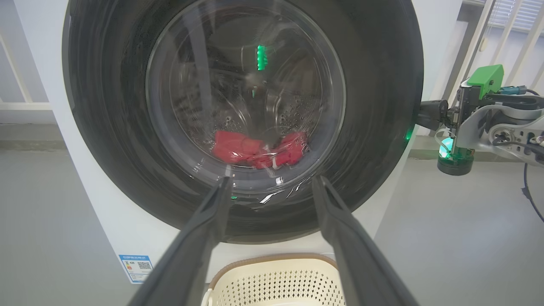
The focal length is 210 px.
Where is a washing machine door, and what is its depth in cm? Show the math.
Position in the image: (373, 127)
Endpoints: (75, 121), (412, 121)
Span in pixels = 412 - 75 = 337 px
Real span ≈ 47.6 cm
Distance from the camera = focal length * real span / span in pixels = 210 * 47.6 / 337 = 29.7 cm
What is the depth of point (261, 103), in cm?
39.4
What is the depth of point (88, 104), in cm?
26.7
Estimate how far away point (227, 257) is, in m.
0.481
